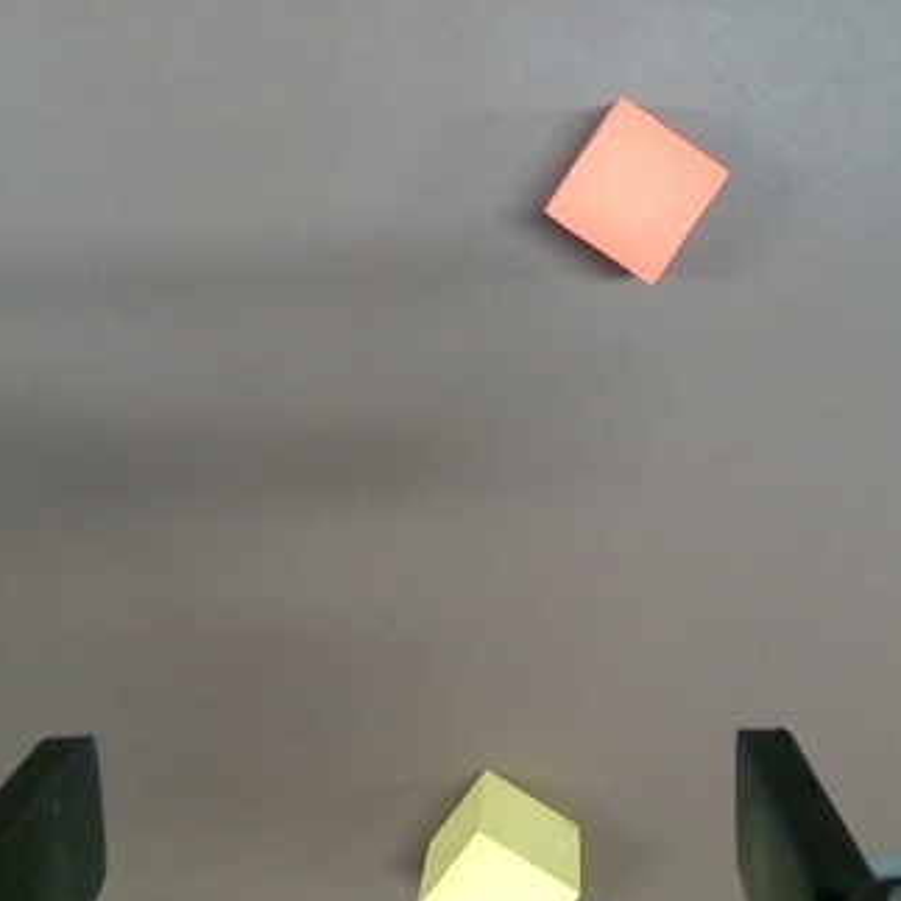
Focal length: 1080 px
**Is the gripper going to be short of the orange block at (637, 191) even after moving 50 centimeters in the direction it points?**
No

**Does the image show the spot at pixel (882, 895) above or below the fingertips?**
The spot at pixel (882, 895) appears below the fingertips in the image.

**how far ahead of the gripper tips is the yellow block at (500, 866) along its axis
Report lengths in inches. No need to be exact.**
The yellow block at (500, 866) is 14 inches ahead.

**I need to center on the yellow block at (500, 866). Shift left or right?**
For the yellow block at (500, 866), it's right.

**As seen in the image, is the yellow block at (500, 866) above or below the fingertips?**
The yellow block at (500, 866) appears below the fingertips in the image.

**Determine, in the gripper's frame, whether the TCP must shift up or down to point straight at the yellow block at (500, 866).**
It's down.

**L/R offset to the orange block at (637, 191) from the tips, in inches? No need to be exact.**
Should be 3 inches right.

